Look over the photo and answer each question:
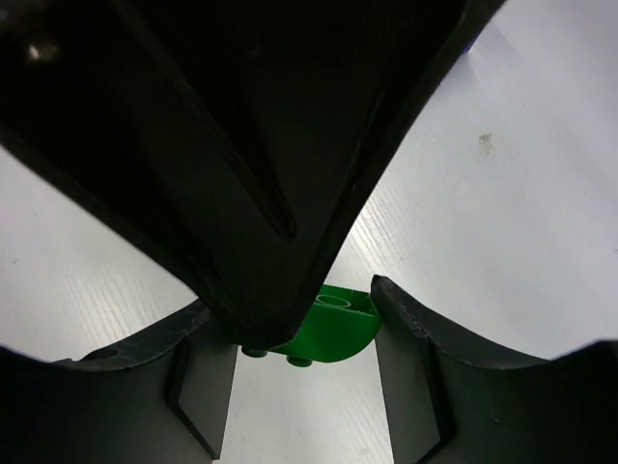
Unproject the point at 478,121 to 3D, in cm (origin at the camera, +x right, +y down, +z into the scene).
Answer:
(15.6, -9.8, 34.1)

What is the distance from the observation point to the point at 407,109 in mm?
54

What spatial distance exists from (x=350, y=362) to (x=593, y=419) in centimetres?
26.1

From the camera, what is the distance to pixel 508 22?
37.1 cm

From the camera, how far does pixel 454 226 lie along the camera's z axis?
0.314 m

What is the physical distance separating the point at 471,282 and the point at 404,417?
9.19 inches

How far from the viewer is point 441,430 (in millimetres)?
66

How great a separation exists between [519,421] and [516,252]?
0.987 ft

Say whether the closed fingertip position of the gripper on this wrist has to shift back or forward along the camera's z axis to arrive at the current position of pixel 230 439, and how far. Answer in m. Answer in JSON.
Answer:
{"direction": "forward", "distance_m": 0.117}

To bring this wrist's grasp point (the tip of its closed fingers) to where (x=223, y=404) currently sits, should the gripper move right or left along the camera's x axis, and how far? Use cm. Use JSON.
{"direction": "left", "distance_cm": 2.5}

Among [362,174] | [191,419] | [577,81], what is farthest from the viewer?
[577,81]

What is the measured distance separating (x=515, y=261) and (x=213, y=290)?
0.972 feet

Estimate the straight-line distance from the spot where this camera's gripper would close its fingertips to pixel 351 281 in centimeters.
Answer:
15.5

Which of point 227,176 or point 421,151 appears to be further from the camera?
point 421,151

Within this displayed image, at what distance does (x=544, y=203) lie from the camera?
0.323 m

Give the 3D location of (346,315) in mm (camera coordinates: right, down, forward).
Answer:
(13, 27, 122)

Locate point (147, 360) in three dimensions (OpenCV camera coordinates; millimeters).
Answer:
(-29, 24, 70)

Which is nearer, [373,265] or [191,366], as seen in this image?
[191,366]

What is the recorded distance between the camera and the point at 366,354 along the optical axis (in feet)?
0.935

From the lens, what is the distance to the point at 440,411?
0.220 feet

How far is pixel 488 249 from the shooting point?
310 mm

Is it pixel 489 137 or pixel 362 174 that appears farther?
pixel 489 137

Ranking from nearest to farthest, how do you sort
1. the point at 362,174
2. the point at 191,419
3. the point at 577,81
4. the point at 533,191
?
the point at 362,174, the point at 191,419, the point at 533,191, the point at 577,81

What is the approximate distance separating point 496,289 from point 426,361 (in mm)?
262

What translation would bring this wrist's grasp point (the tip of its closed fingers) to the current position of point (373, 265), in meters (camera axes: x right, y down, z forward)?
(0.054, 0.007, 0.154)

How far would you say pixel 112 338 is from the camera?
0.282m
